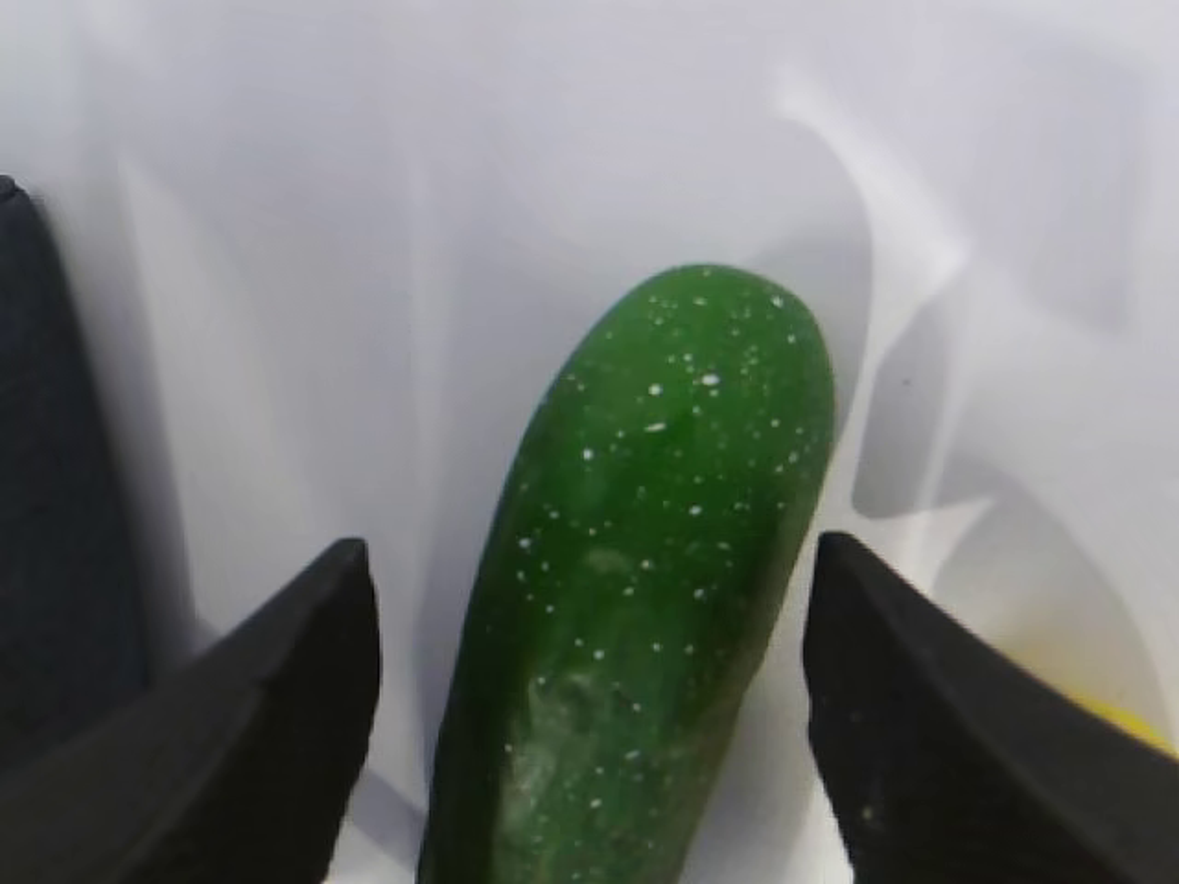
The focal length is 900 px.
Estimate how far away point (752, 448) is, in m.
0.113
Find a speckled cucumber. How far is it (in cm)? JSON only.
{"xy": [647, 608], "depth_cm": 11.6}
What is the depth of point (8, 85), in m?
0.213
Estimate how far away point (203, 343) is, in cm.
20.2
